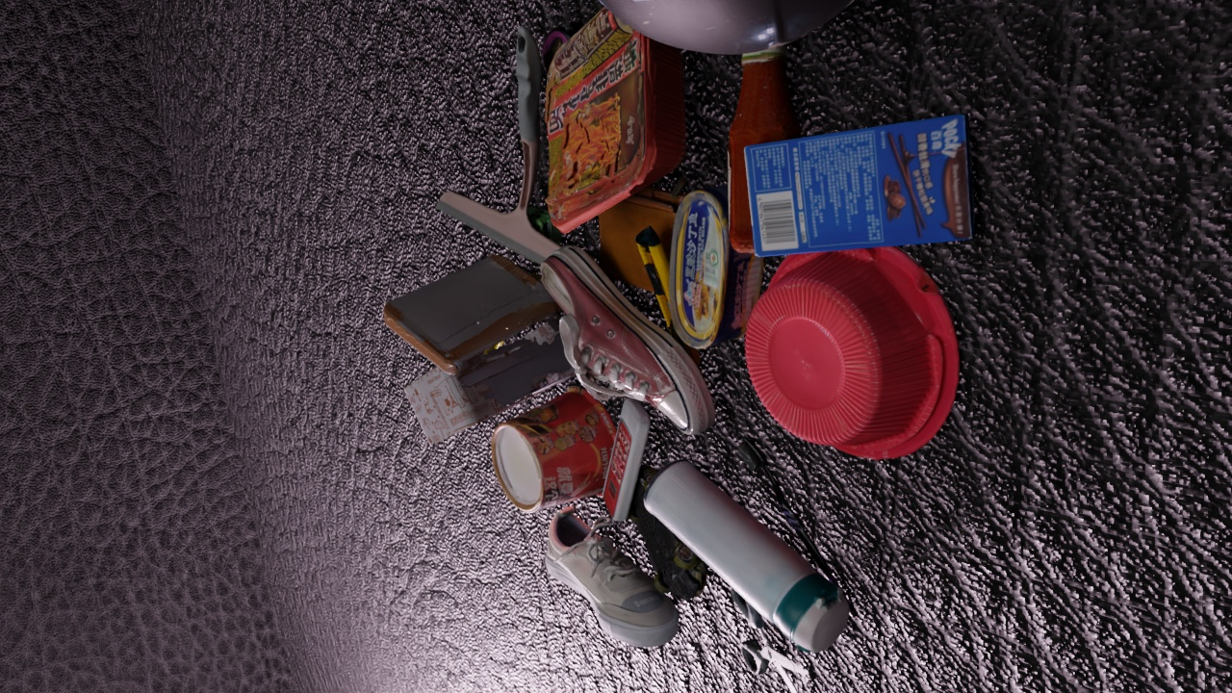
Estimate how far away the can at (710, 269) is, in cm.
79.2
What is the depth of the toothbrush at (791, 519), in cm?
81.6
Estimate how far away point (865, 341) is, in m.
0.671
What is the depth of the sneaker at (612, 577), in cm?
103.1
